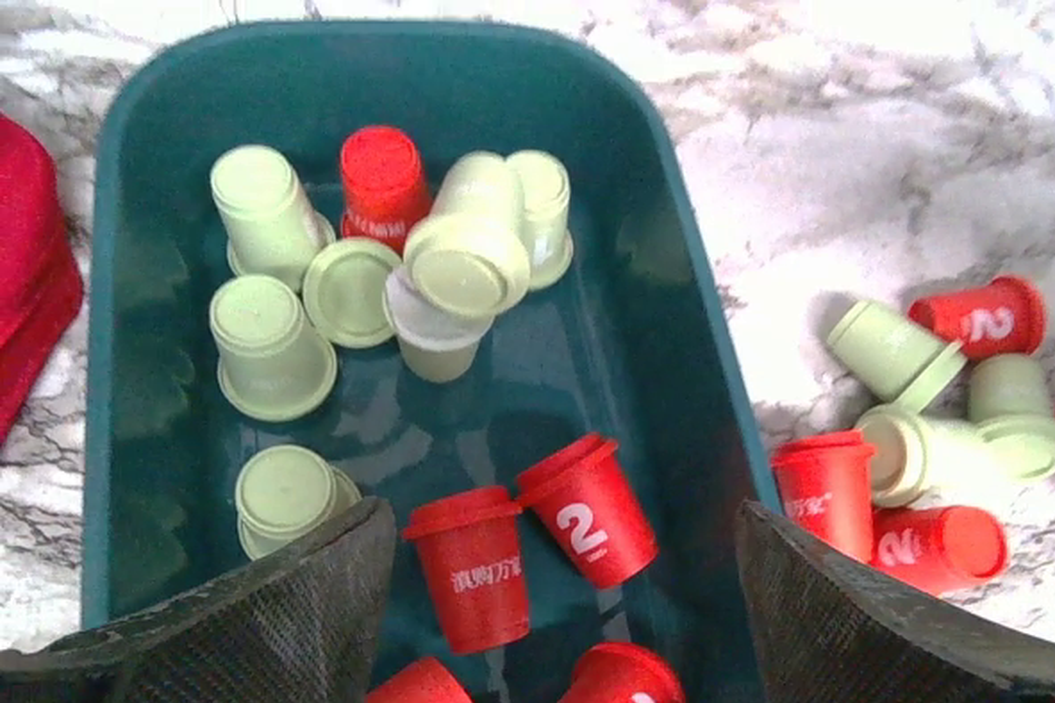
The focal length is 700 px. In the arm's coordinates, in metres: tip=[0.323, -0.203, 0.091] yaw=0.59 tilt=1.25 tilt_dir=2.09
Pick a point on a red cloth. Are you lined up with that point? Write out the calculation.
Red cloth: pixel (41, 286)
Going straight down, the gripper lands at: (510, 563)
Offset right in the image ≈ -0.153 m
Offset up in the image ≈ 0.087 m
Image right, in the arm's axes = (cos(yaw), sin(yaw)) = (cos(0.59), sin(0.59)) = (0.831, 0.556)
Image up, in the arm's axes = (-sin(yaw), cos(yaw)) = (-0.556, 0.831)
Move = offset right * image right + offset up * image up = -0.153 * (0.831, 0.556) + 0.087 * (-0.556, 0.831) = (-0.176, -0.013) m
Goal = tip + move = (0.323, -0.203) + (-0.176, -0.013) = (0.147, -0.216) m
Length of the move = sqrt((-0.176)^2 + (-0.013)^2) = 0.176 m
Lined up (within 0.02 m)? 0.176 >= 0.02, so no
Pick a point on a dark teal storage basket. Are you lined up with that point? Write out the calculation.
Dark teal storage basket: pixel (620, 352)
Going straight down, the gripper lands at: (510, 563)
Offset right in the image ≈ 0.039 m
Offset up in the image ≈ 0.080 m
Image right, in the arm's axes = (cos(yaw), sin(yaw)) = (cos(0.59), sin(0.59)) = (0.831, 0.556)
Image up, in the arm's axes = (-sin(yaw), cos(yaw)) = (-0.556, 0.831)
Move = offset right * image right + offset up * image up = 0.039 * (0.831, 0.556) + 0.080 * (-0.556, 0.831) = (-0.012, 0.088) m
Goal = tip + move = (0.323, -0.203) + (-0.012, 0.088) = (0.311, -0.115) m
Length of the move = sqrt((-0.012)^2 + 0.088^2) = 0.089 m
Lined up (within 0.02 m)? 0.089 >= 0.02, so no
